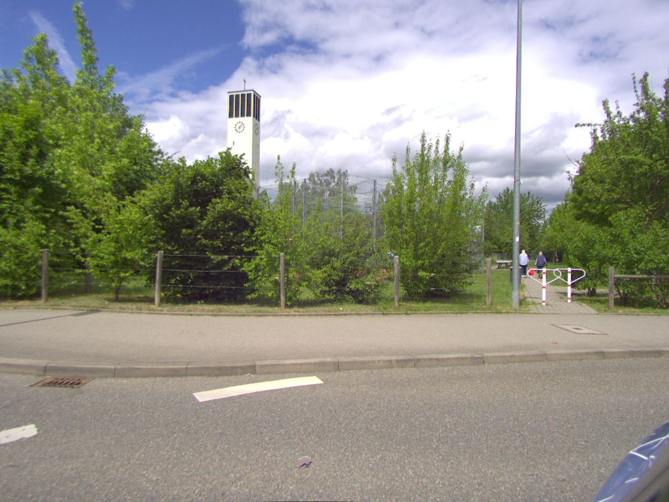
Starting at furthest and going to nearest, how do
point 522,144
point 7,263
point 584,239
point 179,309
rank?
point 584,239, point 522,144, point 7,263, point 179,309

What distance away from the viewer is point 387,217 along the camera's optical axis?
9849mm

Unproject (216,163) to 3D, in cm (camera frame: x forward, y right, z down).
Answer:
(907, -263, -186)

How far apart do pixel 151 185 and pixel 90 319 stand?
3.06 m

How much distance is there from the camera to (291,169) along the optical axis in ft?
28.6

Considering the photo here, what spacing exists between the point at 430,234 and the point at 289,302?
3633mm

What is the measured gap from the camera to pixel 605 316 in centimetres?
900

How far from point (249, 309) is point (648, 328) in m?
7.25

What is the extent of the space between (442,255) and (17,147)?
32.7 ft

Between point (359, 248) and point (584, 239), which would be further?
point (584, 239)

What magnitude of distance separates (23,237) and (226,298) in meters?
4.41

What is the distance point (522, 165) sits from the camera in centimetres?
975

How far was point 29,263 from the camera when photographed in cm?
869

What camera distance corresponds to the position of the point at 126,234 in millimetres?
8417

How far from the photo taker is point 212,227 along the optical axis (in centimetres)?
979

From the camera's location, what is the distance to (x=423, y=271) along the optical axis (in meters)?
9.40

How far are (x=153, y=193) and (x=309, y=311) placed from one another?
388 centimetres

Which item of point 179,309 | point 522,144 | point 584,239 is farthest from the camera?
point 584,239

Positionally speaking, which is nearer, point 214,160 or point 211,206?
point 211,206

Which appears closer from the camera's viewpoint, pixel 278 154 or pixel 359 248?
pixel 278 154

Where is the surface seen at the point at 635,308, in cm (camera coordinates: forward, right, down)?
(1006, 695, 127)

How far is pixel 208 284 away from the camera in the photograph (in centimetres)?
885

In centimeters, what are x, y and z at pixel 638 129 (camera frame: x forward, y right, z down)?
(1212, 849, -328)
